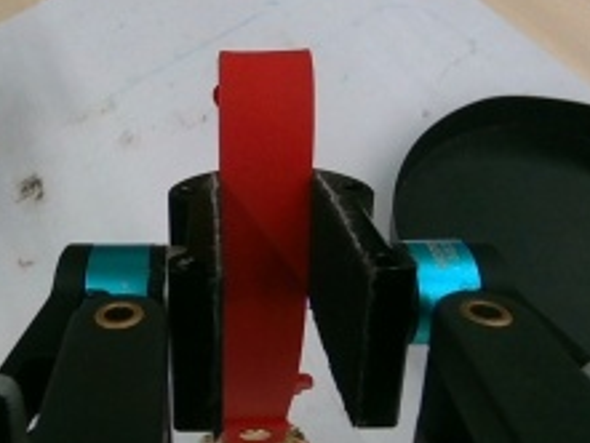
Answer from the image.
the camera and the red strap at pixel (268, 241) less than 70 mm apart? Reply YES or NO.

NO.

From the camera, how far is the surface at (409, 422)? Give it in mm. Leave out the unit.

298

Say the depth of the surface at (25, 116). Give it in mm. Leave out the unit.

404

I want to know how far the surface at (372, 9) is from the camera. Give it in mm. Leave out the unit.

433

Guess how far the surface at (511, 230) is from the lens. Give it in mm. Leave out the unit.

342

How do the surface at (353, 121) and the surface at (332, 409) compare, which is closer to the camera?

surface at (332, 409)

